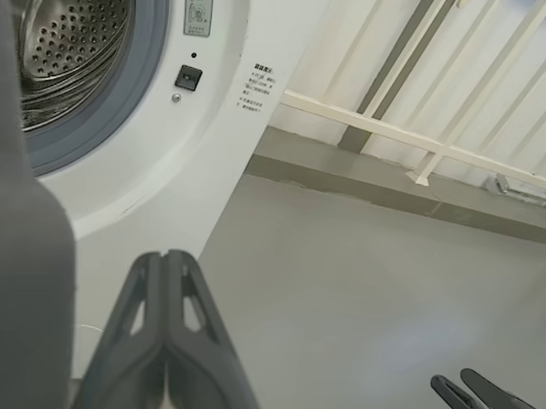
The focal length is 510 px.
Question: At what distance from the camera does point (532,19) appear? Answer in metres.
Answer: about 1.64 metres

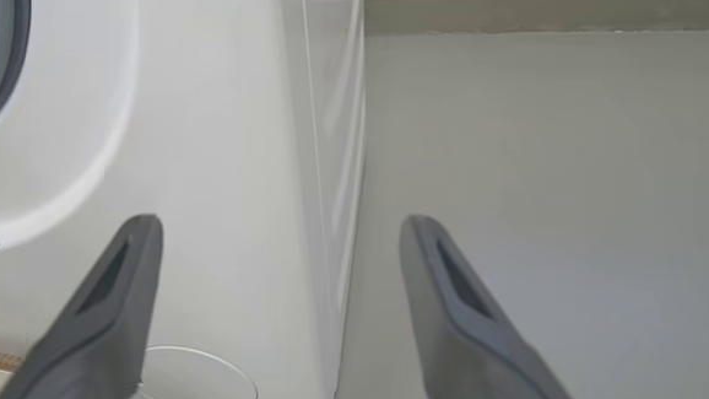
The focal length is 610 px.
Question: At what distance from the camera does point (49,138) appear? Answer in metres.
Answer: about 0.33 metres

